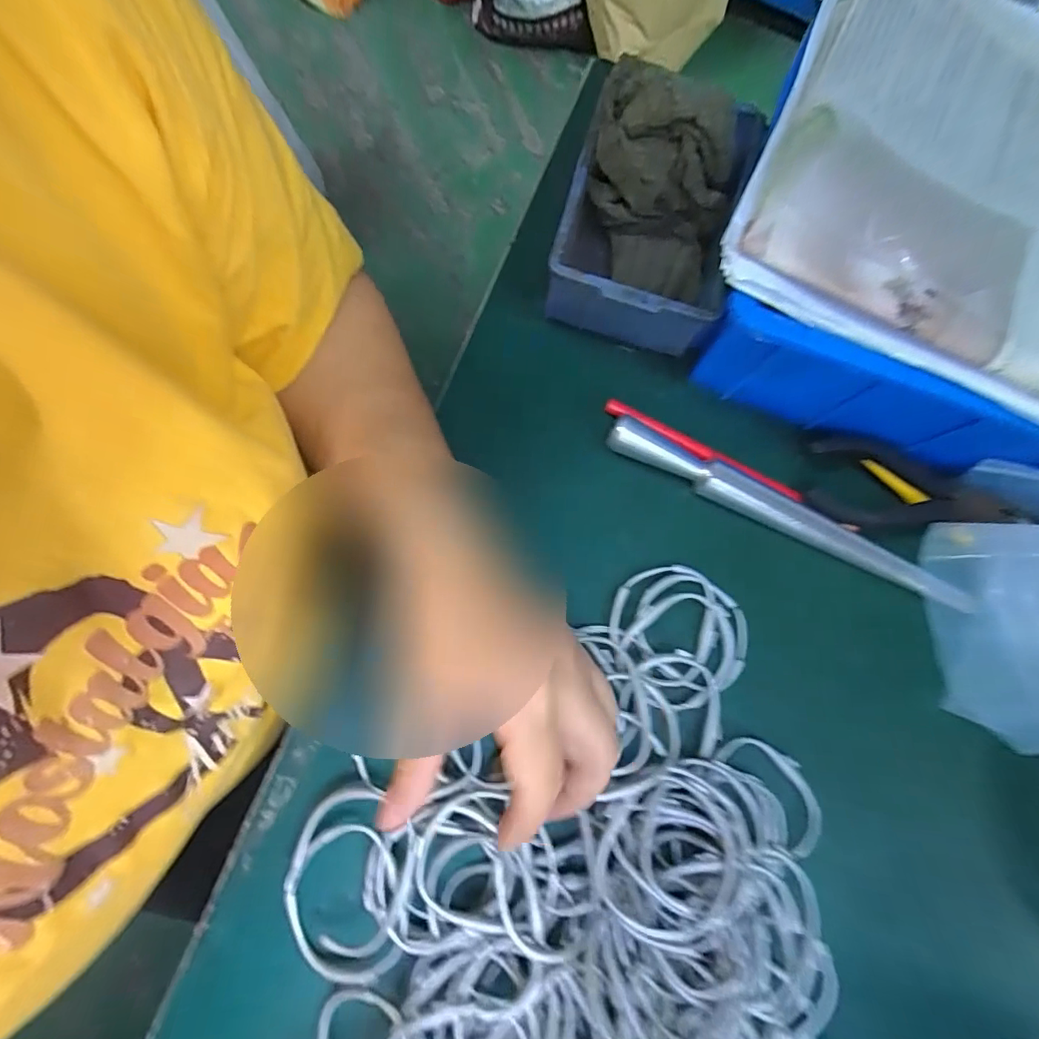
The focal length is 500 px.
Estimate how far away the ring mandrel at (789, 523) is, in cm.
28.4
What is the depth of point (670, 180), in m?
0.248
